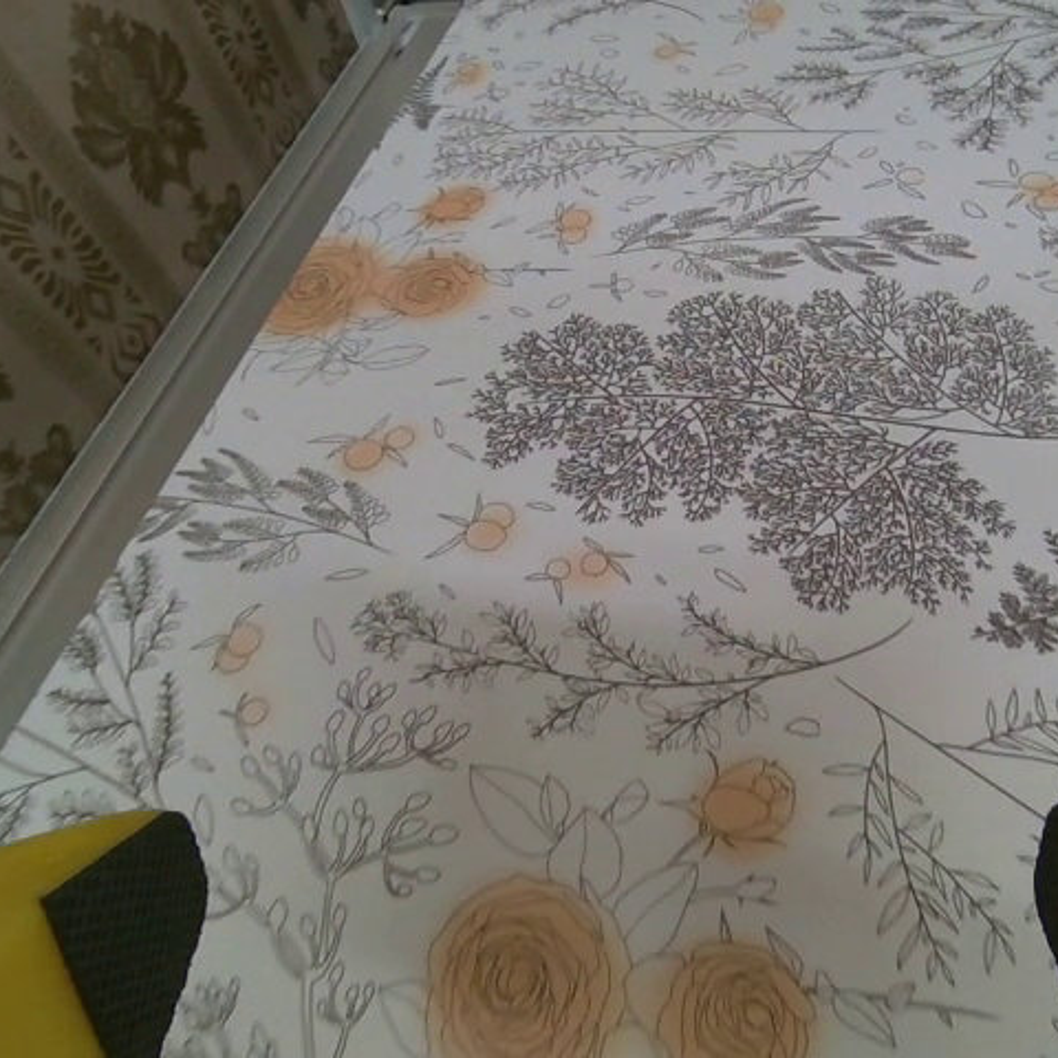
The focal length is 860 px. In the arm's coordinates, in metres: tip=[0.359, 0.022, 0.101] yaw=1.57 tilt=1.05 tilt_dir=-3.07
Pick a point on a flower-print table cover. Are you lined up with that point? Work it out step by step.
Flower-print table cover: pixel (737, 486)
Where the gripper would land, going straight down: (673, 958)
Offset right in the image: about 0.023 m
Offset up in the image: about 0.108 m
Image right, in the arm's axes = (cos(yaw), sin(yaw)) = (cos(1.57), sin(1.57)) = (0.001, 1.000)
Image up, in the arm's axes = (-sin(yaw), cos(yaw)) = (-1.000, 0.001)
Move = offset right * image right + offset up * image up = 0.023 * (0.001, 1.000) + 0.108 * (-1.000, 0.001) = (-0.108, 0.023) m
New position = tip + move = (0.359, 0.022) + (-0.108, 0.023) = (0.251, 0.045) m
Distance to move = sqrt((-0.108)^2 + 0.023^2) = 0.110 m
Lined up (within 0.02 m)? 0.110 >= 0.02, so no
